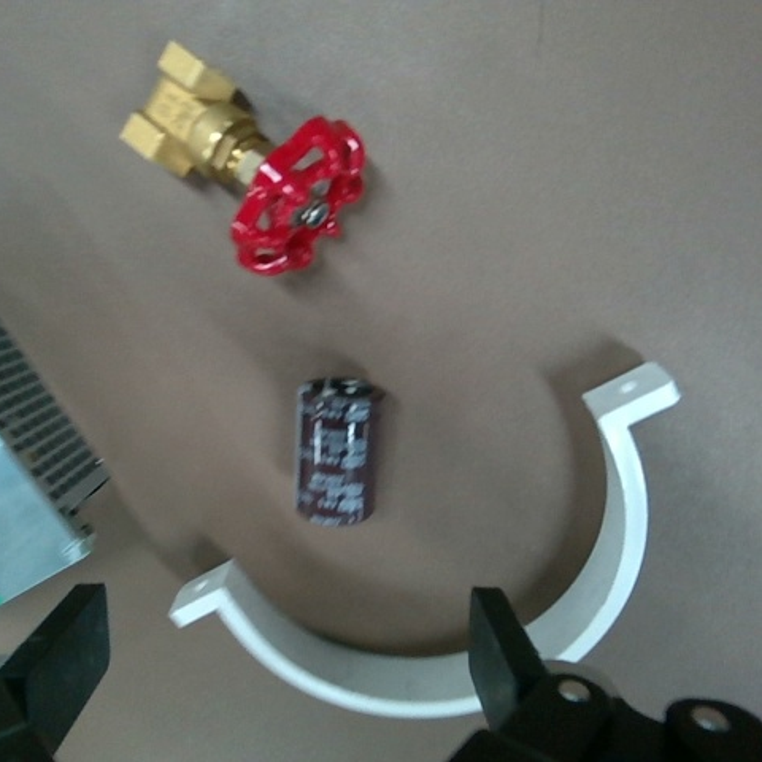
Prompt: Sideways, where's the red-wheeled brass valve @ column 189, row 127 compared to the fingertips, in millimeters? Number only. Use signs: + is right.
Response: -32

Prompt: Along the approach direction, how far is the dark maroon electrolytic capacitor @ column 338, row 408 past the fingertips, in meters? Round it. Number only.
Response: 0.05

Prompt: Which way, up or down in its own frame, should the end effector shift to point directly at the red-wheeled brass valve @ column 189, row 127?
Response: up

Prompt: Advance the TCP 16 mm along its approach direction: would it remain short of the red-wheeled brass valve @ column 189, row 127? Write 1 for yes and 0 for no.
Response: 1

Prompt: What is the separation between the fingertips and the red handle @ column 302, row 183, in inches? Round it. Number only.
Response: 5

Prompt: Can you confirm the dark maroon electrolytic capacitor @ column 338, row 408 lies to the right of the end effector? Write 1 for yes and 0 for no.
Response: 1

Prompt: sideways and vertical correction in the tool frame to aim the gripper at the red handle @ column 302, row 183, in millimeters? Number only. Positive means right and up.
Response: (3, 118)

